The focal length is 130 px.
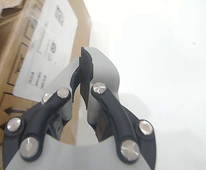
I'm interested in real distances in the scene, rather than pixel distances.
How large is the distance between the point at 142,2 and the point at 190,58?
5.33 inches

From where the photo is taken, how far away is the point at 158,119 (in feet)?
0.650

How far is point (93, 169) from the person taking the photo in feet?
0.196

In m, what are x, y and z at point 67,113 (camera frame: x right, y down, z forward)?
(-0.024, 0.018, 0.090)

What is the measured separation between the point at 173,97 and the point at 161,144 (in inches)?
2.46

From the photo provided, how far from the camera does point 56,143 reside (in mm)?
65

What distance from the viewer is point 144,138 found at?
0.246ft

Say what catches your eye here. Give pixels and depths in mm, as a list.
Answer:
- white printed label (49, 38): 128 mm
- white desk (160, 26): 225 mm

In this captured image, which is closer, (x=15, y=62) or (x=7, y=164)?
(x=7, y=164)

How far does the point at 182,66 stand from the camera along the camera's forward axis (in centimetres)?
20.6

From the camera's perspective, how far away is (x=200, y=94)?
194 millimetres

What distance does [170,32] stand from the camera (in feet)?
0.721

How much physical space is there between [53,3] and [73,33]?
0.057 metres

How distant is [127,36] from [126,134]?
0.198 metres

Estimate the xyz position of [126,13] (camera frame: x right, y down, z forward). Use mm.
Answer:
(45, -137, 245)

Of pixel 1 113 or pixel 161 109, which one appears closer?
pixel 1 113

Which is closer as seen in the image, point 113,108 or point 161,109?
point 113,108

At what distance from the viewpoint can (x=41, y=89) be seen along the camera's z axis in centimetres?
12.4
